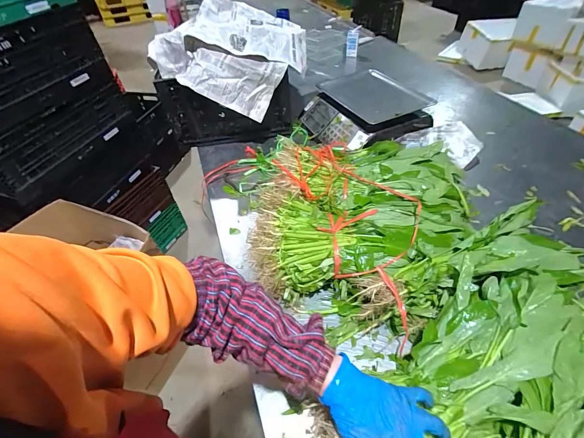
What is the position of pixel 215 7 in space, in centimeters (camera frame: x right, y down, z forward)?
(-28.0, -76.9, 109.1)

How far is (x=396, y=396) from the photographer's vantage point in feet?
1.231

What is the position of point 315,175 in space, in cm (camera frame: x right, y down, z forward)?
(5.6, -10.4, 71.4)

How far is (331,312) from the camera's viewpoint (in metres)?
0.575

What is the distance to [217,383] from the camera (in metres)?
1.292

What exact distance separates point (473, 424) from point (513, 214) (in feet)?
1.608

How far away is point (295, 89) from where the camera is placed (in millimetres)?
1348

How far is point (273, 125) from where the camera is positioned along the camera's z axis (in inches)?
40.86

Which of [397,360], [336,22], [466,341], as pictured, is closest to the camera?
[466,341]

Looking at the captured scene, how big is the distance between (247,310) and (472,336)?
361mm

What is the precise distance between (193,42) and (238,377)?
4.132 ft

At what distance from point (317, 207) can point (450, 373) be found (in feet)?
1.216

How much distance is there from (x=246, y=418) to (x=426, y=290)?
102.2cm

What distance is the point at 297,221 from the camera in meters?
0.601

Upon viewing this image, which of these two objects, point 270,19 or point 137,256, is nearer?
point 137,256

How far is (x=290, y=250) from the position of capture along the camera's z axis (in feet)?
1.841

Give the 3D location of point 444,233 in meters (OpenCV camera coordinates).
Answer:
(0.330, 0.031, 0.648)

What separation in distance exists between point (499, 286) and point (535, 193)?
1.500 ft

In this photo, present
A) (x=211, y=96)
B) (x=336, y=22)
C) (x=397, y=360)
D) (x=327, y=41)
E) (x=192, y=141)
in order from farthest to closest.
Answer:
(x=336, y=22), (x=327, y=41), (x=192, y=141), (x=211, y=96), (x=397, y=360)

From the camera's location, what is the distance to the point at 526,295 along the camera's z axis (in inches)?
19.41

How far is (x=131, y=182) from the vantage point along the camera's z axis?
4.859 ft

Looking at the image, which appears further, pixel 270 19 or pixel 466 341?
pixel 270 19

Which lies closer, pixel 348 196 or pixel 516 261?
pixel 516 261
